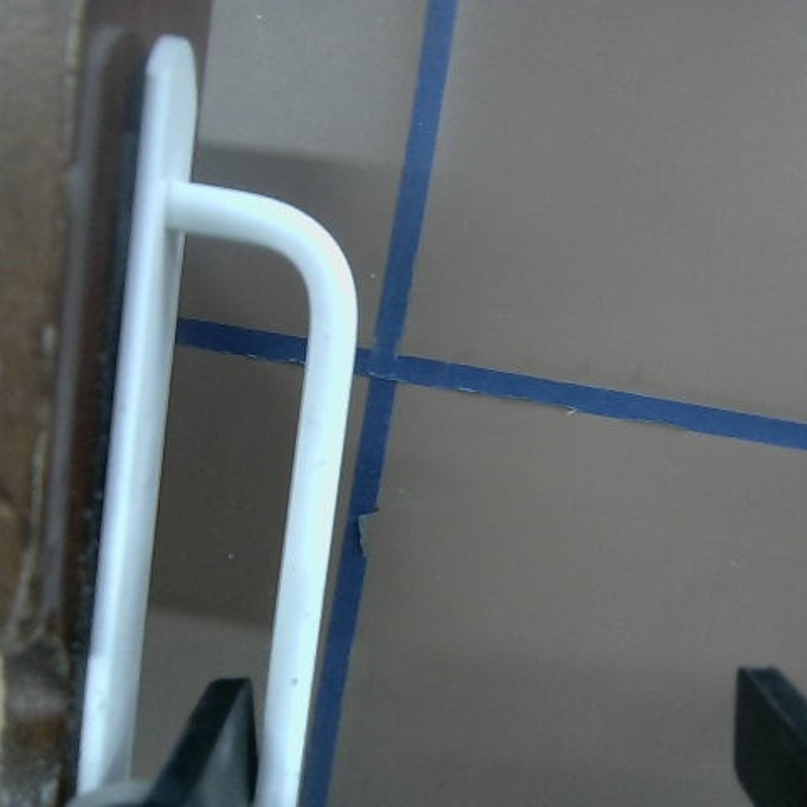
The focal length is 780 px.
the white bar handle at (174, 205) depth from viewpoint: 132 mm.
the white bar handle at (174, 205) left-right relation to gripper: Left.
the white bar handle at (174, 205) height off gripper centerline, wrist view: 95 mm up.
